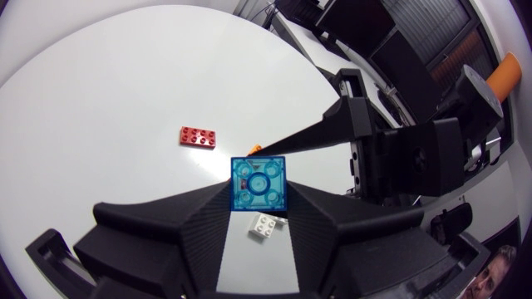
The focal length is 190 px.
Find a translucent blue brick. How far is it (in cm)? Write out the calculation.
Position in the image: (258, 171)
Opposite edges: (231, 183), (285, 183)
Apparent size = 285 - 231 = 54 px
Real size ≈ 3.0 cm
Distance = focal length · real size / apparent size = 190 · 3.0 / 54 = 10.6 cm
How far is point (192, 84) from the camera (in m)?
0.387
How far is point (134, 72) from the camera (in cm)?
32.5
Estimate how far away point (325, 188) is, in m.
0.418
